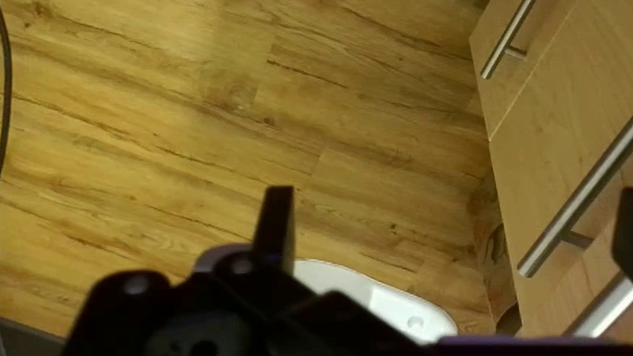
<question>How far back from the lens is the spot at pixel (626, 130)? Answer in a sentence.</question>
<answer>From the viewpoint of this photo, the spot at pixel (626, 130) is 32.6 cm away.</answer>
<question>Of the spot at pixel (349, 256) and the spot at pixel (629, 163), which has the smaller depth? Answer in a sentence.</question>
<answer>Depth-wise, of the spot at pixel (349, 256) and the spot at pixel (629, 163), the nearer is the spot at pixel (629, 163).</answer>
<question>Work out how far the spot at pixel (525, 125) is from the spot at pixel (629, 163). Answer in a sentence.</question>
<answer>The 3D distance between the spot at pixel (525, 125) and the spot at pixel (629, 163) comes to 19.8 cm.</answer>
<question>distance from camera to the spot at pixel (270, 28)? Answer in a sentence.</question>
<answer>The spot at pixel (270, 28) has a depth from the camera of 100.1 cm.</answer>
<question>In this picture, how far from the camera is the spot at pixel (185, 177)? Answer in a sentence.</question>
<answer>Along the camera's viewing axis, the spot at pixel (185, 177) is 120.8 cm out.</answer>
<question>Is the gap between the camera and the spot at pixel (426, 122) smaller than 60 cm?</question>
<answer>no</answer>
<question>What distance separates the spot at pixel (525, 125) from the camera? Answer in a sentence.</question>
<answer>The distance between the lens and the spot at pixel (525, 125) is 53.3 cm.</answer>
